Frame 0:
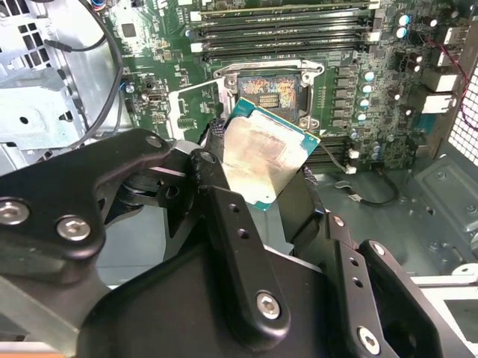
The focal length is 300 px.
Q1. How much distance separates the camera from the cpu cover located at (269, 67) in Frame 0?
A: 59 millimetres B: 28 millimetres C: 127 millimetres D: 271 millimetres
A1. D

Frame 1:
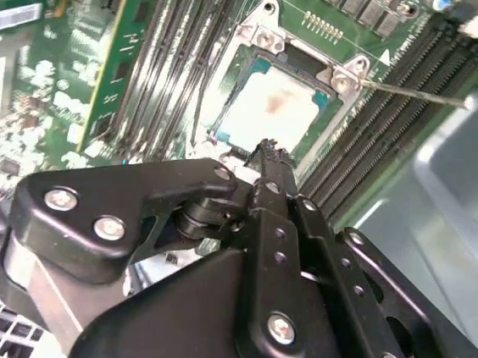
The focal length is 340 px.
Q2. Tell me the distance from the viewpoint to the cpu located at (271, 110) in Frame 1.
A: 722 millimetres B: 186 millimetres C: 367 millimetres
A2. B

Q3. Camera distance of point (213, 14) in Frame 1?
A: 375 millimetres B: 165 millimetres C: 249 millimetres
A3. B

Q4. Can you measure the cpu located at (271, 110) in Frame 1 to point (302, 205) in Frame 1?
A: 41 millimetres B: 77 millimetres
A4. B

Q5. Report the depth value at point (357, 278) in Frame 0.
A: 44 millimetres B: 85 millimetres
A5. B

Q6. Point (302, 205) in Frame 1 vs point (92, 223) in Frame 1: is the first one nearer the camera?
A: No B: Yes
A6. A

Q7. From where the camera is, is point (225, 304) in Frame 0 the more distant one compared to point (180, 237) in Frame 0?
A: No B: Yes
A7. A

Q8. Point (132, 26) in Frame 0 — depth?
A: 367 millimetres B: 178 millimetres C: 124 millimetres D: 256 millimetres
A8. D

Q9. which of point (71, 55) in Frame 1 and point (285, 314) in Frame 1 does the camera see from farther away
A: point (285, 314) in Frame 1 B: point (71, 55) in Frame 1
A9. B

